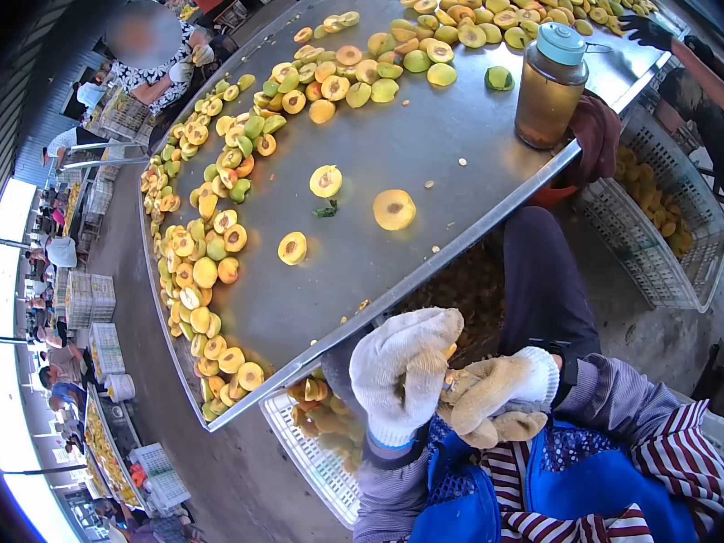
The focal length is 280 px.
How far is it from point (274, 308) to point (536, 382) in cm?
51.4

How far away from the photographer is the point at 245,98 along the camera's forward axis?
74.7 cm

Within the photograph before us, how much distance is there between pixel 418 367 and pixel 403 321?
0.04 m

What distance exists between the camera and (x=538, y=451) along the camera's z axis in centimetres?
17.5

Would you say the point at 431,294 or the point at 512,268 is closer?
the point at 512,268

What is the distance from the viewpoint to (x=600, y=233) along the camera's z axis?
63.5 cm

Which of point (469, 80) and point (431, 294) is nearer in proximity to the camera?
point (469, 80)

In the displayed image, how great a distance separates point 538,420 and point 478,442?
0.189ft

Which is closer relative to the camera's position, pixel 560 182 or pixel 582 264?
pixel 560 182

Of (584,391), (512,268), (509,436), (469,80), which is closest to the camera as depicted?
(509,436)

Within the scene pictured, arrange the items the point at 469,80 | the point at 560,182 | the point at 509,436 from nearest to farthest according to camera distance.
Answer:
1. the point at 509,436
2. the point at 469,80
3. the point at 560,182

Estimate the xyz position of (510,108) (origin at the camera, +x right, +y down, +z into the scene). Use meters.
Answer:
(0.290, -0.323, 0.420)

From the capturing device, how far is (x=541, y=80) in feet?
0.78

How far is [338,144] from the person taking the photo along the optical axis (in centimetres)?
56.1

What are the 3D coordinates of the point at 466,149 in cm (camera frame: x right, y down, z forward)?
(19.1, -22.6, 45.1)

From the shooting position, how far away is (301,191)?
0.58 meters

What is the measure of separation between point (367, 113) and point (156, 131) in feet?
3.48

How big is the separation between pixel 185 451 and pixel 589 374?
86.65 inches

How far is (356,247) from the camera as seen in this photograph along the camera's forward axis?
20.23 inches

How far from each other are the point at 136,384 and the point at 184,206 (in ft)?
6.61

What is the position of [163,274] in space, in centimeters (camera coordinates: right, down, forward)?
(-59.3, 1.1, 67.4)

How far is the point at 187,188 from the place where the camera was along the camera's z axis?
773 mm

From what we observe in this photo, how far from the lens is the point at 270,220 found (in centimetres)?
61.0
